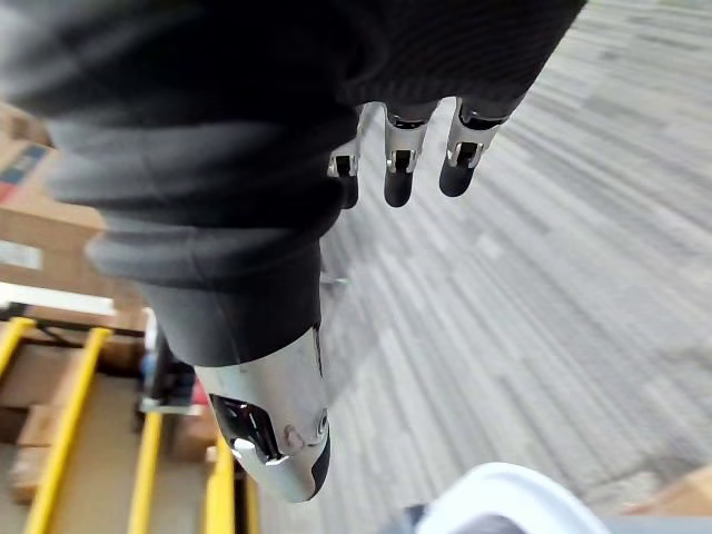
<question>From where this photo was taken, how far away is pixel column 483, row 82? Reply in plain English.</question>
<answer>The range from the camera to pixel column 483, row 82 is 6.7 centimeters.</answer>
<question>Calculate the distance from pixel column 399, row 193 to pixel column 391, row 467. Reply in plain English.</question>
<answer>Between pixel column 399, row 193 and pixel column 391, row 467, the distance is 108.6 centimeters.</answer>
<question>Could you estimate how far pixel column 543, row 297 is from the camera? Reply in plain English.</question>
<answer>The camera is separated from pixel column 543, row 297 by 76.2 centimeters.</answer>
<question>What distance separates pixel column 566, row 425 from the camera? Reply in plain English.</question>
<answer>The range from the camera to pixel column 566, row 425 is 65.8 centimeters.</answer>
<question>How much extra distance from the camera does pixel column 391, row 467 have compared with pixel column 639, row 392? Reply in plain English.</question>
<answer>The additional distance from the camera to pixel column 391, row 467, beyond pixel column 639, row 392, is 47.3 centimeters.</answer>
<question>distance camera pixel column 532, row 379
Reply in plain English.</question>
<answer>By my estimate, pixel column 532, row 379 is 73.6 centimeters from the camera.</answer>
